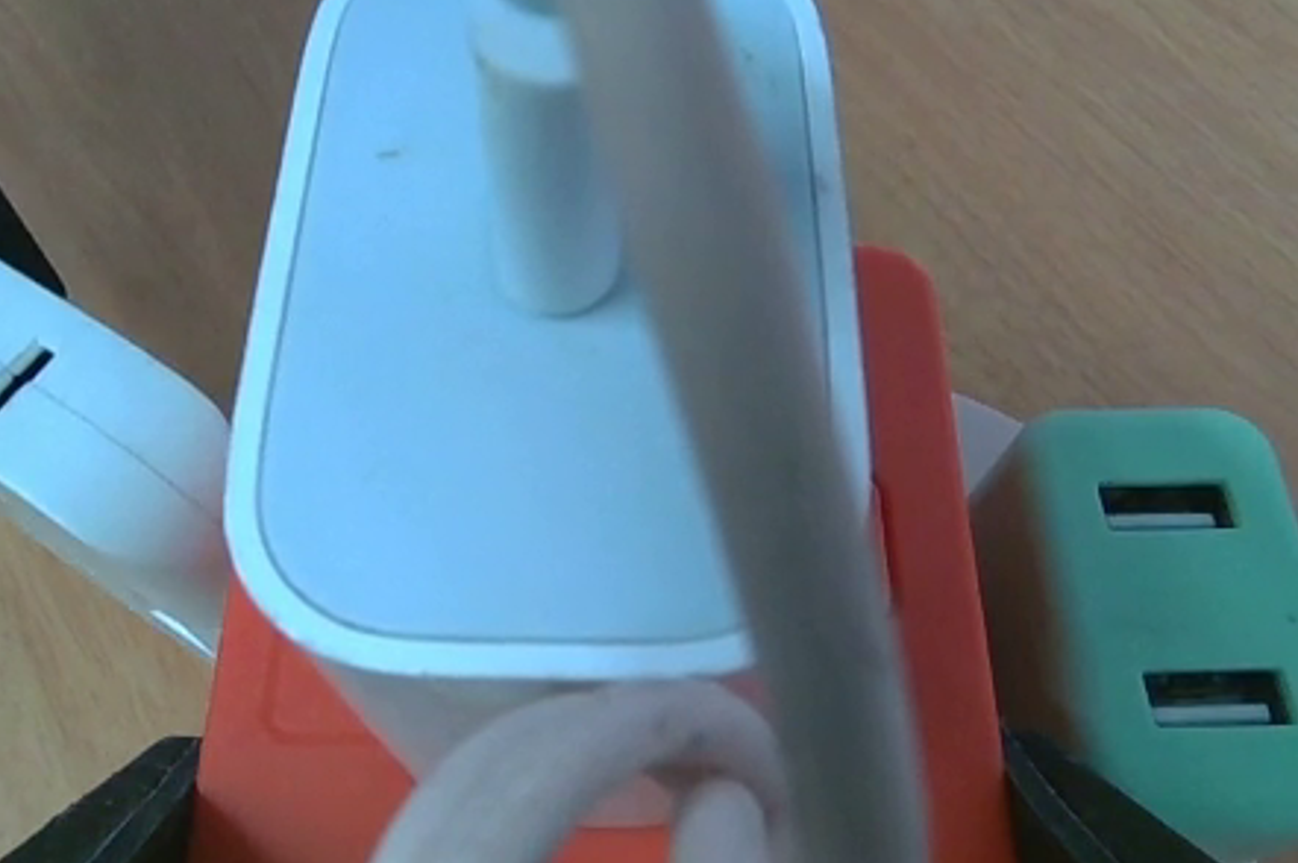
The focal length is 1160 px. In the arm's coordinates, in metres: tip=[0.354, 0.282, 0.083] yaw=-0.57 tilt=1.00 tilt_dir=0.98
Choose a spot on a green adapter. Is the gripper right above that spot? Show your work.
Green adapter: at (1158, 620)
Where the gripper would land: (598, 799)
Gap right in the image ≈ 0.048 m
Gap up in the image ≈ 0.014 m
Image right, in the arm's axes = (cos(yaw), sin(yaw)) = (cos(-0.57), sin(-0.57)) = (0.842, -0.540)
Image up, in the arm's axes = (-sin(yaw), cos(yaw)) = (0.540, 0.842)
Move = gap right * image right + gap up * image up = 0.048 * (0.842, -0.540) + 0.014 * (0.540, 0.842) = (0.048, -0.014) m
Goal = tip + move = (0.354, 0.282) + (0.048, -0.014) = (0.402, 0.268) m
Length of the move = sqrt(0.048^2 + (-0.014)^2) = 0.050 m
Lined up (within 0.02 m)? 0.050 >= 0.02, so no
